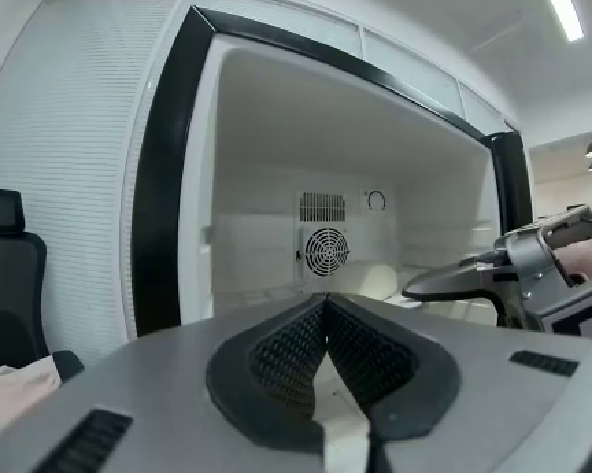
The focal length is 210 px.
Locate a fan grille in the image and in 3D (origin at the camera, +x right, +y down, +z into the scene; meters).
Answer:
(322, 252), at (0.042, 0.027, 0.331)

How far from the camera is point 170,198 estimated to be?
0.083 meters

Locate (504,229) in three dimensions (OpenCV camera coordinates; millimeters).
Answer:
(298, 5, 212)

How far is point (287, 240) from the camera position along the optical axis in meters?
0.317

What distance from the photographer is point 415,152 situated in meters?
0.227

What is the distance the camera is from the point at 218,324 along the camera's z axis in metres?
0.085

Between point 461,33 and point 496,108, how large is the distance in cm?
101.8

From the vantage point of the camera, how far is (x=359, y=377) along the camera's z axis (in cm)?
8.9

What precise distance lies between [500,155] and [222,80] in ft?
1.185

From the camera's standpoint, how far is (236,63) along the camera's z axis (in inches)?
3.68

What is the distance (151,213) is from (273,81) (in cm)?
10.6

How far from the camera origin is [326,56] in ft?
0.340

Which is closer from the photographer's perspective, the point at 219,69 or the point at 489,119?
the point at 219,69

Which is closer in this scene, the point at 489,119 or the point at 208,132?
the point at 208,132

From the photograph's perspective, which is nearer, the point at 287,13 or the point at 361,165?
the point at 361,165

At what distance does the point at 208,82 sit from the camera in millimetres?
83

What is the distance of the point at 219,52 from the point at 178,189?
7.7 centimetres

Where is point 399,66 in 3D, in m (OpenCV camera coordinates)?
(0.672, -1.118, 0.966)
